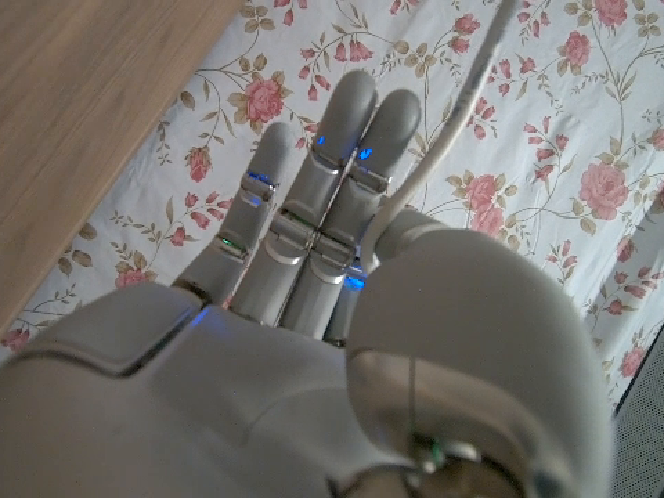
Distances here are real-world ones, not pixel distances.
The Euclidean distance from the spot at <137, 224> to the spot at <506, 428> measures 46.9cm.
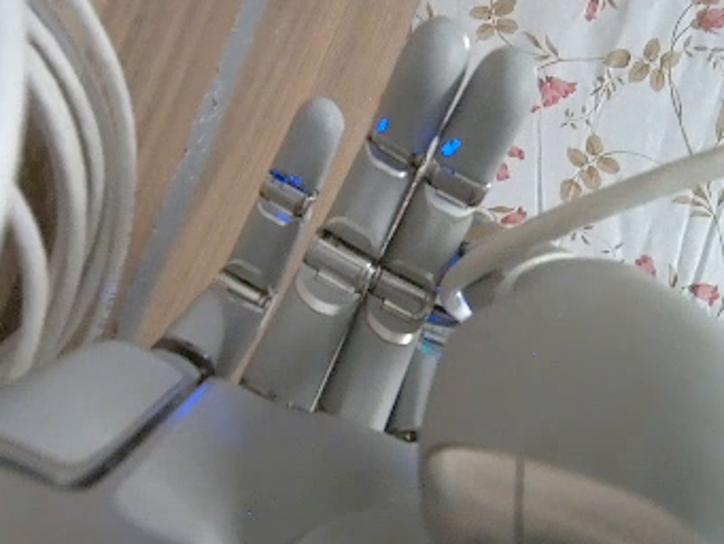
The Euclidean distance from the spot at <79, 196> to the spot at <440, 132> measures 10.3cm.
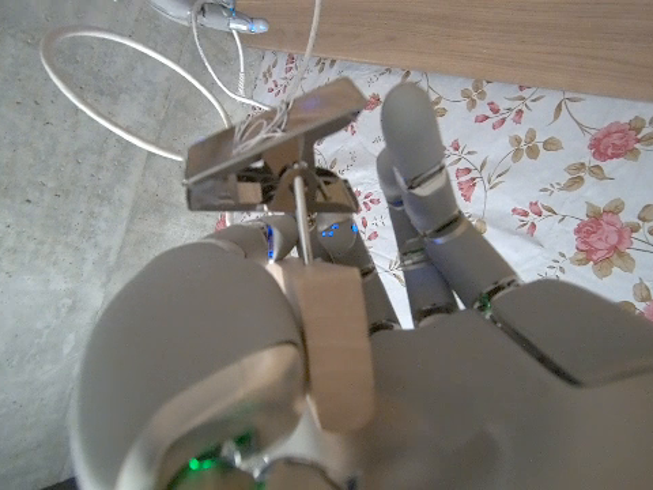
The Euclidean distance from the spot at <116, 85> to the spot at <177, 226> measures 40.3cm.
